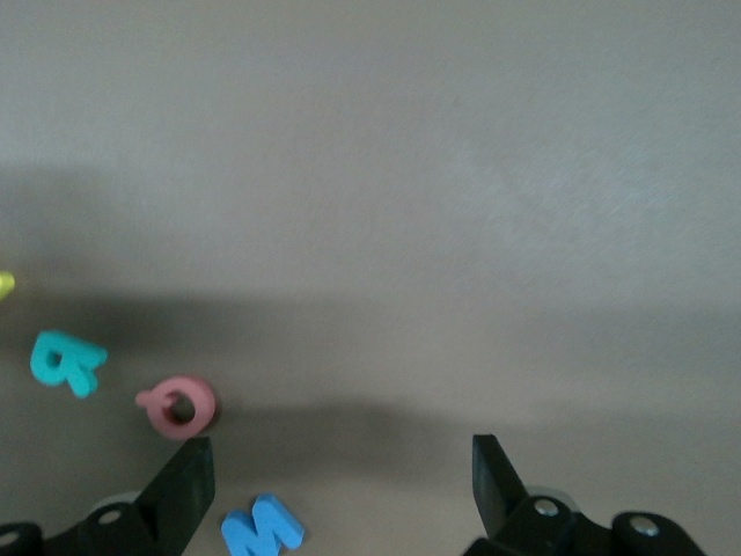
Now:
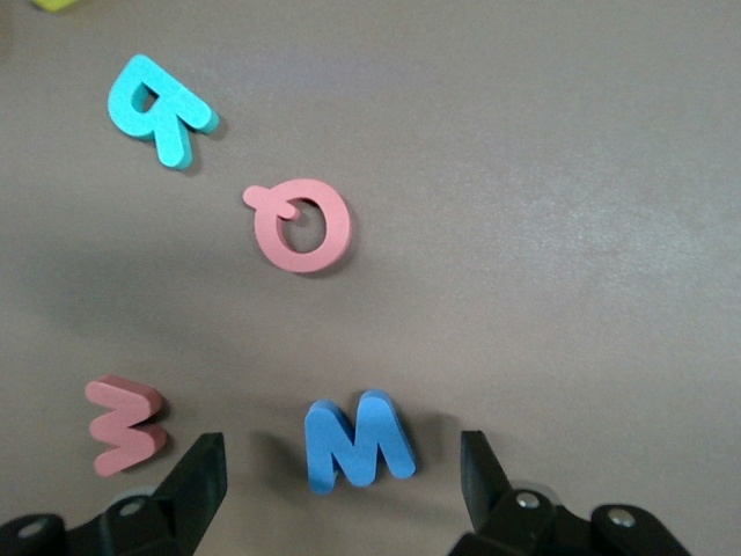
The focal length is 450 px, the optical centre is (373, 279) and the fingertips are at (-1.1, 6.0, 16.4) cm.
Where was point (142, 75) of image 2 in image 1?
[49, 344]
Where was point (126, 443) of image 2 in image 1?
out of view
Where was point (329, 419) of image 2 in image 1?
[237, 524]
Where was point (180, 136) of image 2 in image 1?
[84, 375]
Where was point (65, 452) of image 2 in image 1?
out of view
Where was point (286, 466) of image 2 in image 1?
out of view
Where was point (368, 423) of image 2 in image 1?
[262, 519]
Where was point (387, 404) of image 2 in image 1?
[271, 504]
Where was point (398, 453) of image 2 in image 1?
[287, 533]
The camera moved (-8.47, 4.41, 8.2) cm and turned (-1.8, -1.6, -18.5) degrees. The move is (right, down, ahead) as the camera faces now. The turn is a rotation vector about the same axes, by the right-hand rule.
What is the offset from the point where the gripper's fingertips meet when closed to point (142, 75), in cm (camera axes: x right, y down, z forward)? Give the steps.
Match in image 1: (49, 344)
Lens distortion: small
With the camera's turn undone = (49, 344) rotated by (1.8, 1.6, 18.5) degrees = (66, 227)
Disparity in y = 227 − 75 = 152 px
Pixels from centre = 227 − 279 = -52 px
Depth = (focal length × move down − pixels from centre × move ahead) ÷ disparity = (450 × 4.41 − (-52) × 8.2) ÷ 152 = (1984.5 − (-426.4)) ÷ 152 = 2410.9 ÷ 152 = 15.9 cm
Right of the camera = (x − centre x) × depth ÷ focal length = (142 − 373) × 15.9 ÷ 450 = -8.2 cm
Down from the camera = (y − centre y) × depth ÷ focal length = (75 − 279) × 15.9 ÷ 450 = -7.2 cm
From the fingertips = (right, down, depth) − fingertips = (-8.2, -7.2, 15.9) − (-1.1, 6.0, 16.4) = (-7.1, -13.2, -0.5) cm
Would the fingertips close on that exact spot? no
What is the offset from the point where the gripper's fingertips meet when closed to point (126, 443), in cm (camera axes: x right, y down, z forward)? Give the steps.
Match in image 1: out of view, so can't triangulate
Estimated depth ≈ 15.8 cm
Right of the camera = (x − centre x) × depth ÷ focal length = (126 − 373) × 15.8 ÷ 450 = -8.7 cm
Down from the camera = (y − centre y) × depth ÷ focal length = (443 − 279) × 15.8 ÷ 450 = 5.8 cm
From the fingertips = (right, down, depth) − fingertips = (-8.7, 5.8, 15.8) − (-1.1, 6.0, 16.4) = (-7.6, -0.2, -0.6) cm
Would the fingertips close on that exact spot? no
